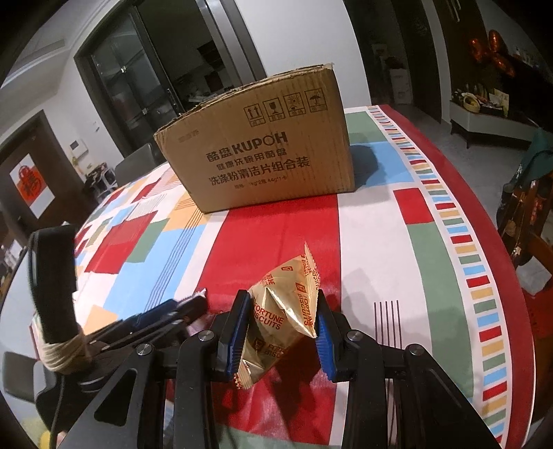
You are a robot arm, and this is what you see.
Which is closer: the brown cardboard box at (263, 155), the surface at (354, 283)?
the surface at (354, 283)

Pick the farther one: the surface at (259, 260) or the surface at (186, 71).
the surface at (186, 71)

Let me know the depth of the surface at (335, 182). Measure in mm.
244 mm

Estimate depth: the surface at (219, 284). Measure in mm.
220 mm

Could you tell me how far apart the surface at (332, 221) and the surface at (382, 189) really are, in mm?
81 mm

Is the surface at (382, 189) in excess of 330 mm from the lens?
no

